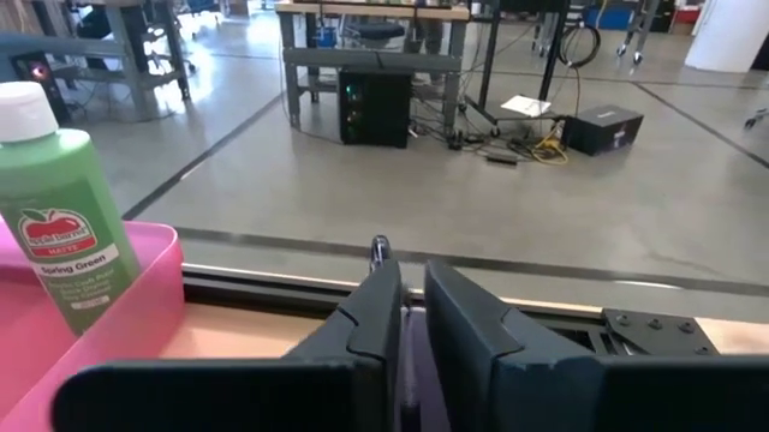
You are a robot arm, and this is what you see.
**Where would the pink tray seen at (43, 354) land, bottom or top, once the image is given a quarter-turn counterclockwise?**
Bottom.

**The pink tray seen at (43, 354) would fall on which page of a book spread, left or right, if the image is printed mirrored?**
Right.

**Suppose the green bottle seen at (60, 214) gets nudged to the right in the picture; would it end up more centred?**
Yes.

